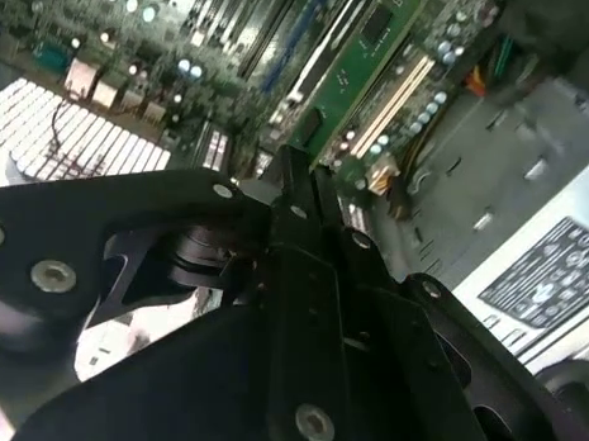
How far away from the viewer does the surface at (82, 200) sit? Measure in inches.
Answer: 3.4 in from the camera.
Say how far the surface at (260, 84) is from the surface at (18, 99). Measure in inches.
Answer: roughly 6.4 in
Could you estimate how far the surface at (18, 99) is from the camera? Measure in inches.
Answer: The depth is 11.9 in.
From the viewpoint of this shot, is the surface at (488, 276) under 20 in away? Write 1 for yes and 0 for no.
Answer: 1
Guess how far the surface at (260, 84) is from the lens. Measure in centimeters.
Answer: Around 36.3 cm.
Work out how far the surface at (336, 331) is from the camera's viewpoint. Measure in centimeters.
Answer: It's 8.2 cm away.
